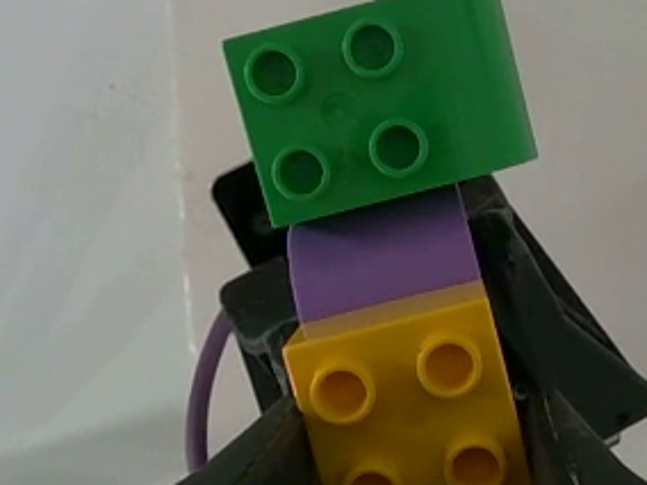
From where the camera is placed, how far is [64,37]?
792mm

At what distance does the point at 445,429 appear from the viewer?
0.130 m

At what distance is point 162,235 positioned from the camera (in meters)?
0.823

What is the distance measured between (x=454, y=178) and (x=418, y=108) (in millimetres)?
12

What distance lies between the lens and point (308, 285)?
0.483 feet

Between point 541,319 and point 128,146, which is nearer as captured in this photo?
point 541,319

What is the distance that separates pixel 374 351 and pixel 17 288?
0.805 m

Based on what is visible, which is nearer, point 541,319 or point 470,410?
point 470,410

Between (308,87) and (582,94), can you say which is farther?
(582,94)

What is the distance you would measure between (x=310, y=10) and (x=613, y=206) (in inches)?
10.78

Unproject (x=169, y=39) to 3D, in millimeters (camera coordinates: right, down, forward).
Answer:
(-115, -154, 722)

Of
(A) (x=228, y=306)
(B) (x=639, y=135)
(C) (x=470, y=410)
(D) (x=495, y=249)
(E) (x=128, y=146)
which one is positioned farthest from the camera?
(E) (x=128, y=146)

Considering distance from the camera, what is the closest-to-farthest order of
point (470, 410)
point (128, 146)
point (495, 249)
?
point (470, 410), point (495, 249), point (128, 146)

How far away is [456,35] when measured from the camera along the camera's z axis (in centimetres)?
14.3

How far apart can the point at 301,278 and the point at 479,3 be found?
0.053 metres

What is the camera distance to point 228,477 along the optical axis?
0.104m

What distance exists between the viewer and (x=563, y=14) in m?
0.647

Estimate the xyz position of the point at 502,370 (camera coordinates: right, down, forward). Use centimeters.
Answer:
(2.6, 1.8, 12.7)

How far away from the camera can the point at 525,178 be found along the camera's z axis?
69.0 cm

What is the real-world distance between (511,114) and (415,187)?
0.020m

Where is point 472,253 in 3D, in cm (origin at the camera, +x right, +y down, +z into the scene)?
(2.4, 0.2, 14.0)

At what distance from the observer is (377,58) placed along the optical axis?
144 millimetres

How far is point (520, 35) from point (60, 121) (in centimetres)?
40.4
